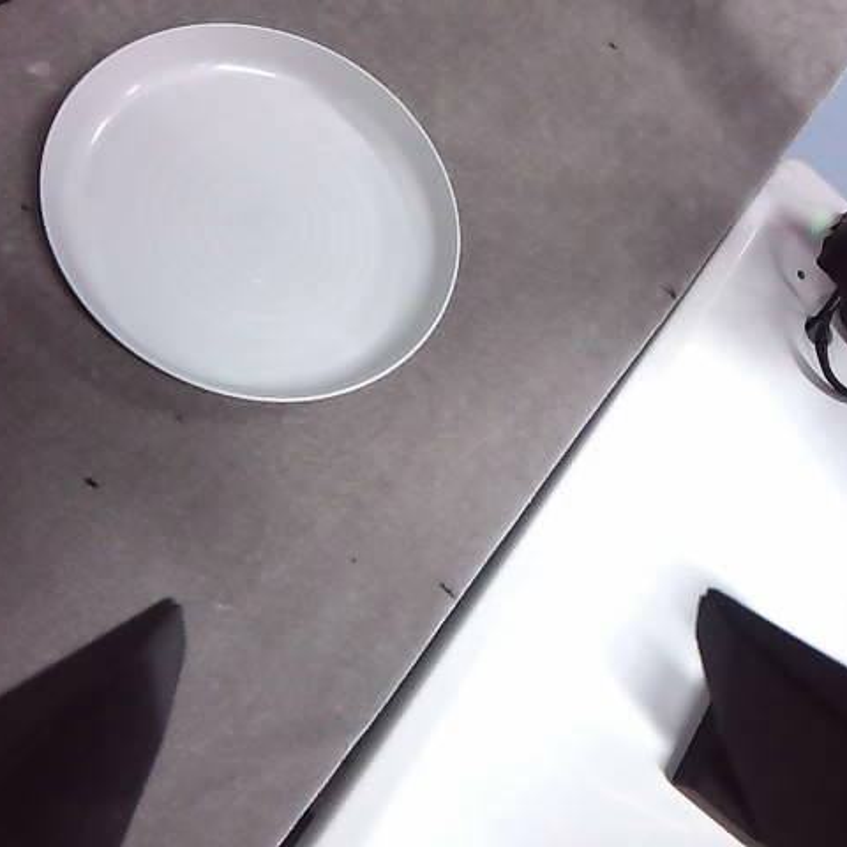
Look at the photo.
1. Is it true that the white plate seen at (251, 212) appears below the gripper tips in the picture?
no
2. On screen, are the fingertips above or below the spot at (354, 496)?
below
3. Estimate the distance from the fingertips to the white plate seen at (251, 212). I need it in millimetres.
299
